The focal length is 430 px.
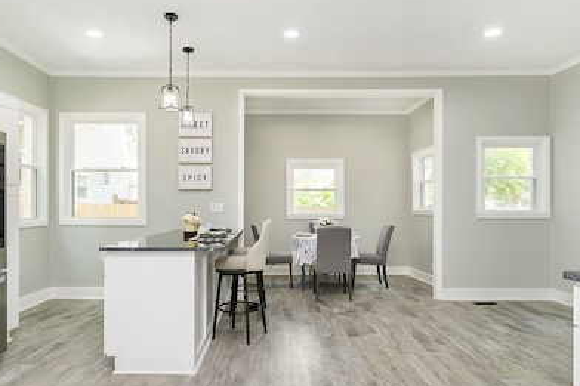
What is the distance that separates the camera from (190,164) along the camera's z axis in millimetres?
5242

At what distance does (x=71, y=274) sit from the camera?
16.9ft

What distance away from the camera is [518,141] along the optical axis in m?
5.61

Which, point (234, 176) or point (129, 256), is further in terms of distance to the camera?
point (234, 176)

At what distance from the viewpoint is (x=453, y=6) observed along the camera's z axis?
3.77 metres

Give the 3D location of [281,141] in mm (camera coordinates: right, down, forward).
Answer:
(-170, -924, 7643)

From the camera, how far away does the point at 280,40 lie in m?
4.40

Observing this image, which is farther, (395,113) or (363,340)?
(395,113)

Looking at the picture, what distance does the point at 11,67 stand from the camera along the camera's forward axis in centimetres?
438

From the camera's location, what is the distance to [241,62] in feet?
16.6

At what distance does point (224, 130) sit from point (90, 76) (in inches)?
71.8

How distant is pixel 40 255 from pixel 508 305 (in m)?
5.64

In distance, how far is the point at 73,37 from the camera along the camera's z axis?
13.7ft

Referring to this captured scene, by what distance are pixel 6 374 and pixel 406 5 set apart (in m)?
4.23

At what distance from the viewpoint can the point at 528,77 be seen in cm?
561

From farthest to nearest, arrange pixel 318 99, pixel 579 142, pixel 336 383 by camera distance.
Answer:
pixel 318 99, pixel 579 142, pixel 336 383

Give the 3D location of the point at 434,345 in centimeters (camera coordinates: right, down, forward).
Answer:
(122, 131, 372)

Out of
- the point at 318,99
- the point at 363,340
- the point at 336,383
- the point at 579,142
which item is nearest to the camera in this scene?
the point at 336,383

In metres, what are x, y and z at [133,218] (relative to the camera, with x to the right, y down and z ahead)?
(-1.99, 0.32, 5.24)

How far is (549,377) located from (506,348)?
2.01 ft

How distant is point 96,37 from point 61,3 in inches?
27.8

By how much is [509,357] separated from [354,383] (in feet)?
4.66

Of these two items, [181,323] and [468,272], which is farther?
[468,272]
